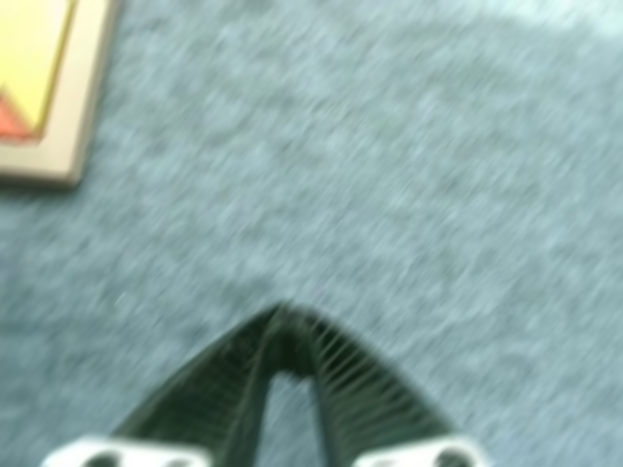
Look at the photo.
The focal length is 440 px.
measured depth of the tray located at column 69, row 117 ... 139 mm
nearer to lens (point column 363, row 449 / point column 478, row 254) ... point column 363, row 449
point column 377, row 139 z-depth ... 158 mm
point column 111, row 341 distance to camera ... 134 mm
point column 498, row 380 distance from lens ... 145 mm
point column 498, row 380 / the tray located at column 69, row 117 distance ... 162 mm
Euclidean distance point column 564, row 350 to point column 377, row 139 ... 97 mm
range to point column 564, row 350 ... 149 mm
